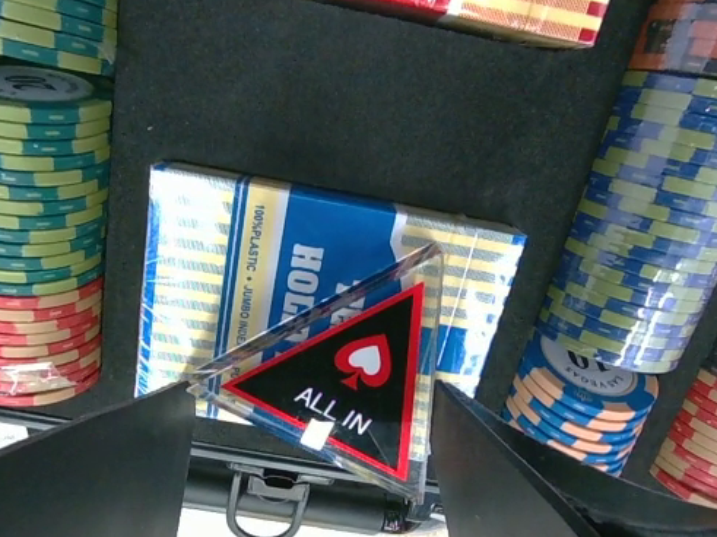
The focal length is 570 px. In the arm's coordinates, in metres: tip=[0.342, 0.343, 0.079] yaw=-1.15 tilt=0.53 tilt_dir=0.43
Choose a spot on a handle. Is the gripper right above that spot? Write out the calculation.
Handle: pixel (266, 511)
Where the gripper would land: (309, 397)
Gap right in the image ≈ -0.018 m
Gap up in the image ≈ -0.072 m
Image right, in the arm's axes = (cos(yaw), sin(yaw)) = (cos(-1.15), sin(-1.15)) = (0.408, -0.913)
Image up, in the arm's axes = (-sin(yaw), cos(yaw)) = (0.913, 0.408)
Move = gap right * image right + gap up * image up = -0.018 * (0.408, -0.913) + (-0.072) * (0.913, 0.408) = (-0.073, -0.013) m
Goal = tip + move = (0.342, 0.343) + (-0.073, -0.013) = (0.269, 0.330) m
Length of the move = sqrt((-0.073)^2 + (-0.013)^2) = 0.074 m
Lined up (within 0.02 m)? 0.074 >= 0.02, so no
